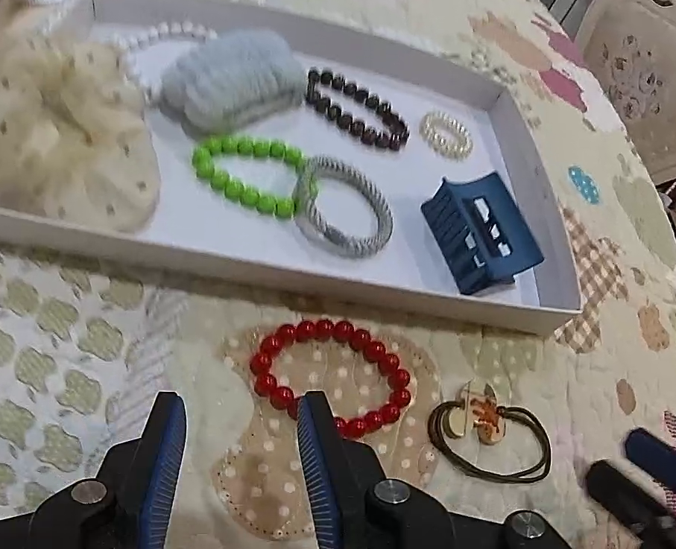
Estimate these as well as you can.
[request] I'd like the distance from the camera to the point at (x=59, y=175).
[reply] It's 0.18m away.
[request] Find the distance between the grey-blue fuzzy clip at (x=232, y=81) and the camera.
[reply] Around 0.23m.
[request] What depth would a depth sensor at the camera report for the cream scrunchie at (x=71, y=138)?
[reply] About 0.18m.
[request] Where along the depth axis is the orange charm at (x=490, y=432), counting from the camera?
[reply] The camera is 0.22m from the orange charm at (x=490, y=432).
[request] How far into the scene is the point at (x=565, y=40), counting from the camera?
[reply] Around 0.59m.
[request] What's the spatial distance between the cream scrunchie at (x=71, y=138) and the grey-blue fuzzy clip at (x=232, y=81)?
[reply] I get 0.09m.
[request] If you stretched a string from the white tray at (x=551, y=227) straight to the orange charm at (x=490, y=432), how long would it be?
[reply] My estimate is 0.14m.
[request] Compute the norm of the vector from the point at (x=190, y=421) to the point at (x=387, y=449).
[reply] They're about 0.09m apart.
